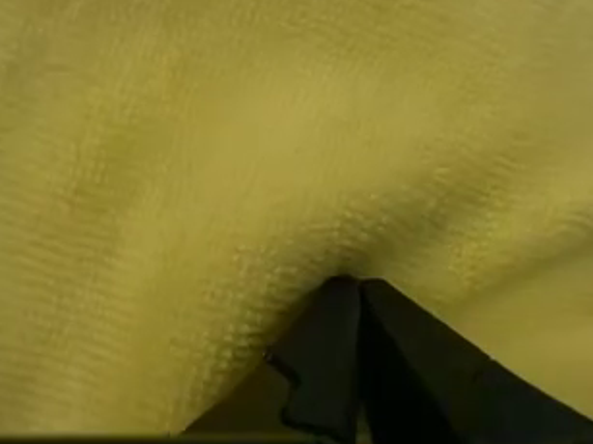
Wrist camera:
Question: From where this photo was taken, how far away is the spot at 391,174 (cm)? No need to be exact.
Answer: 10 centimetres

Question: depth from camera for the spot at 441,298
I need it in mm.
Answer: 106 millimetres

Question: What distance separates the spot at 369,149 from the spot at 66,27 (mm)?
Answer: 51 millimetres

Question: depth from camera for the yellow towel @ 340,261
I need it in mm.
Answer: 101 millimetres

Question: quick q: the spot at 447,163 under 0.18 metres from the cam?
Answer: yes

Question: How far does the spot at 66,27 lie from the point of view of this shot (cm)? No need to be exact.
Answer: 10 centimetres

